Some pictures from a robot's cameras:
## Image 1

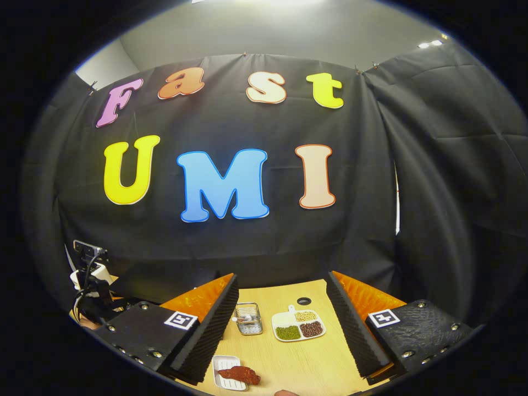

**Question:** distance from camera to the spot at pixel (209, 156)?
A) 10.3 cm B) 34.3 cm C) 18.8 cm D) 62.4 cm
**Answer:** D

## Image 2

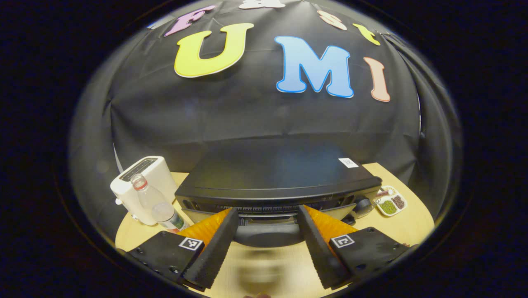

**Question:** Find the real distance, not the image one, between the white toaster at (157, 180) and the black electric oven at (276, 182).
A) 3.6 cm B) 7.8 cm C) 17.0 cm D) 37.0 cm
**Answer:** D

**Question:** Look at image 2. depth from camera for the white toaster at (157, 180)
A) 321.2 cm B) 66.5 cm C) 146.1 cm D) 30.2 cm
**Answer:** D

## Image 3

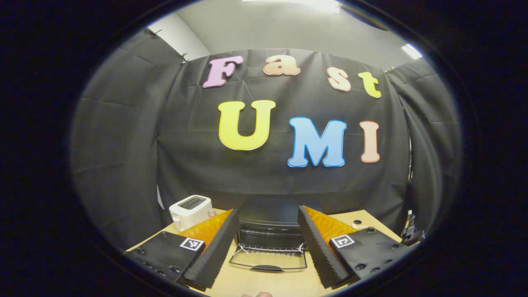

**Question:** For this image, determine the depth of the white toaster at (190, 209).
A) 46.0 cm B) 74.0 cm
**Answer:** A

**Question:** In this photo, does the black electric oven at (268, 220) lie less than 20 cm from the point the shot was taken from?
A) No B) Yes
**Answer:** A

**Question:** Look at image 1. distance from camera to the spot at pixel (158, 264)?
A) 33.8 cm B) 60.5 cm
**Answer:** B

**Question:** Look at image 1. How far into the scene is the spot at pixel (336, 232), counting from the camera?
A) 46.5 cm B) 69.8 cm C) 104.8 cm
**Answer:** B

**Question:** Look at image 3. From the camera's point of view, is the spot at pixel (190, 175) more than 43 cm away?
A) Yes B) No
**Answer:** A

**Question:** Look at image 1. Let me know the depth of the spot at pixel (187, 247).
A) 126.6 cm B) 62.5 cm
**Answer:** B

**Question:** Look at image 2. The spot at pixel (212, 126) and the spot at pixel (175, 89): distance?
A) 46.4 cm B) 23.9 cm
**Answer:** B

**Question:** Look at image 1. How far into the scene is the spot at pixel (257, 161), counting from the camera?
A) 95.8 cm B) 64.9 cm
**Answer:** B

